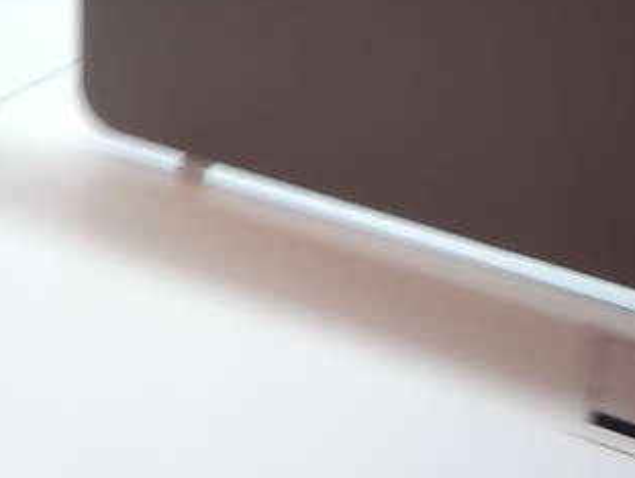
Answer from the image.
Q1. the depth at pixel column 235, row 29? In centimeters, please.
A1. Approximately 64.1 centimeters.

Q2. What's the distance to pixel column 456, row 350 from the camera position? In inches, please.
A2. Approximately 23.0 inches.

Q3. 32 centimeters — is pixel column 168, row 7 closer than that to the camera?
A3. Nope.

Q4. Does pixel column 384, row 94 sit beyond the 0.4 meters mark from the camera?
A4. Yep.

